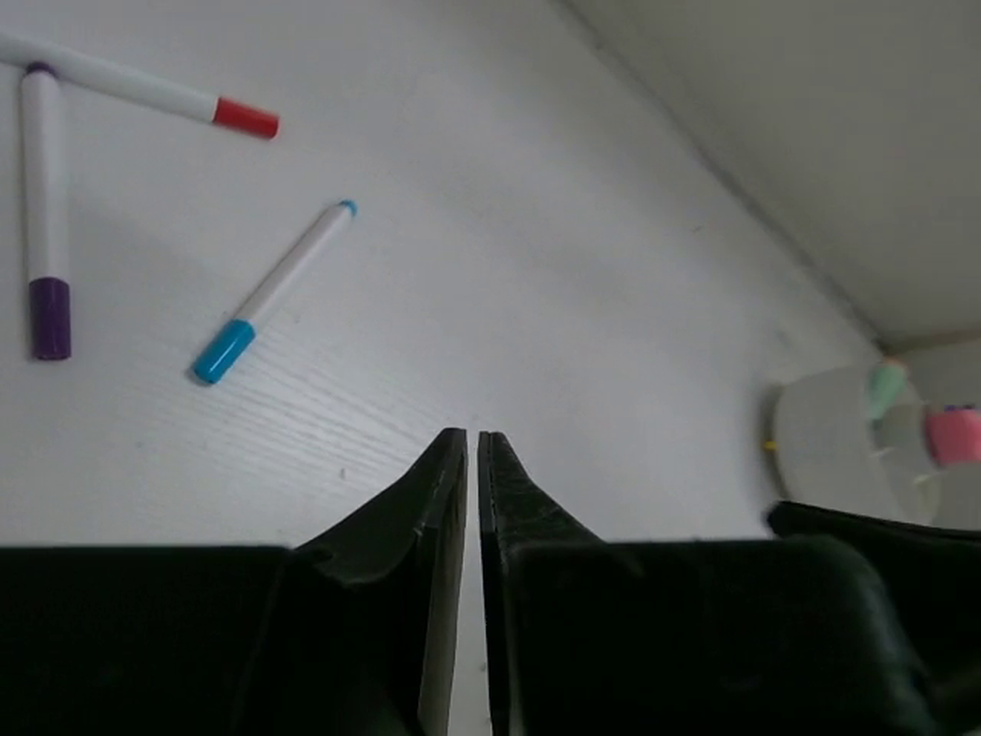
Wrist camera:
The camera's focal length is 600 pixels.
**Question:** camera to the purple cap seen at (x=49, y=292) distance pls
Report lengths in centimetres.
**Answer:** approx. 22.4cm

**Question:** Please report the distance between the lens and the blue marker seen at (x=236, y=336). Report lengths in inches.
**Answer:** approx. 10.4in

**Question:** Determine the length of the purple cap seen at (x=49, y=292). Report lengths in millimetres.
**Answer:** approx. 31mm

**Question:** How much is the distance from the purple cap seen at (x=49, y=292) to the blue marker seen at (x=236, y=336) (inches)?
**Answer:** approx. 2.7in

